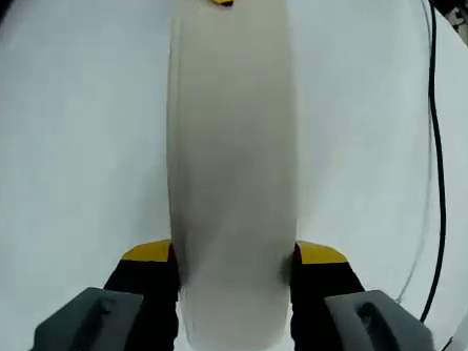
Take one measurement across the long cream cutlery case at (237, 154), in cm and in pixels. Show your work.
Actual size ≈ 5.9 cm
Endpoints: (167, 156), (296, 153)
Size in pixels = √((296 - 167)² + (156 - 153)²) = 129 px
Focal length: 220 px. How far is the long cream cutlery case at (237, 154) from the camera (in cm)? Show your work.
Depth = focal length × actual size / size in pixels = 220 × 5.9 / 129 = 10.1 cm
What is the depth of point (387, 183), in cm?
15.5
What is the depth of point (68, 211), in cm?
12.8
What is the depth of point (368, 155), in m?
0.155
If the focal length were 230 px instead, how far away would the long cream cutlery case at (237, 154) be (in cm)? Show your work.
Depth = focal length × actual size / size in pixels = 230 × 5.9 / 129 = 10.5 cm
